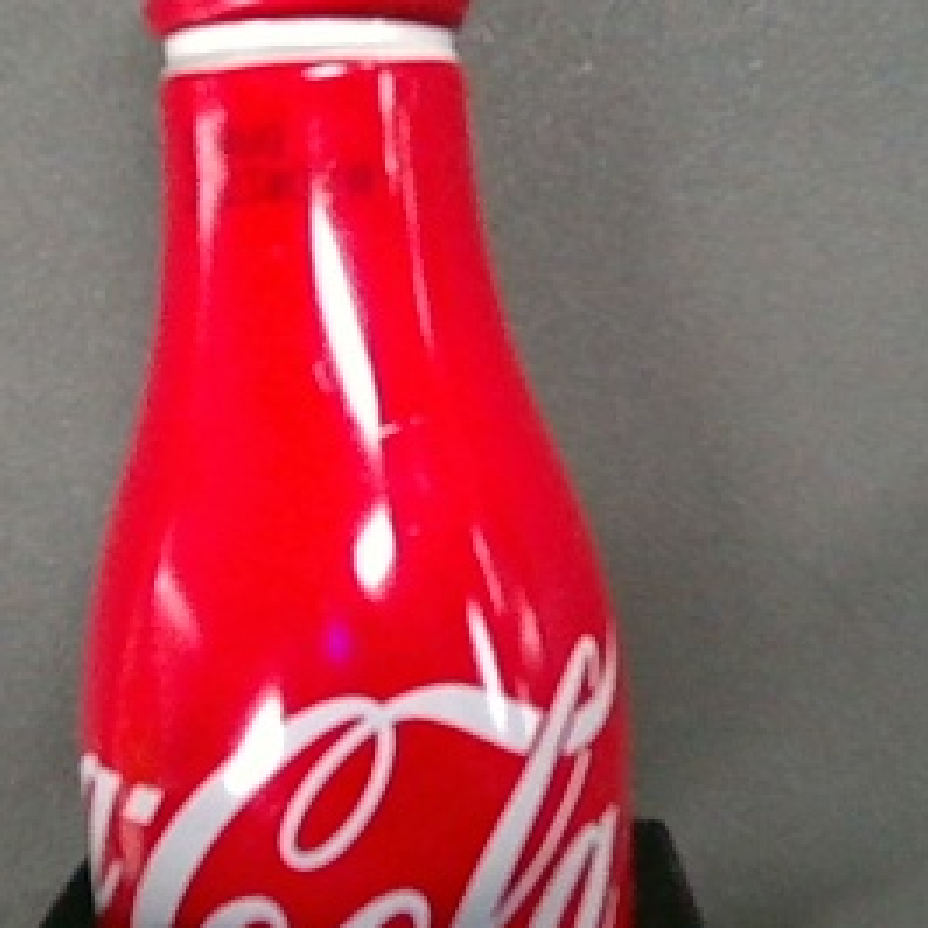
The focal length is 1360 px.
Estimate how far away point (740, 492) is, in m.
0.156
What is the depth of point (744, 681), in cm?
16.0
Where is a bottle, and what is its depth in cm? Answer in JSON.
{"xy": [358, 709], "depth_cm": 10.6}
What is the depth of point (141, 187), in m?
0.149
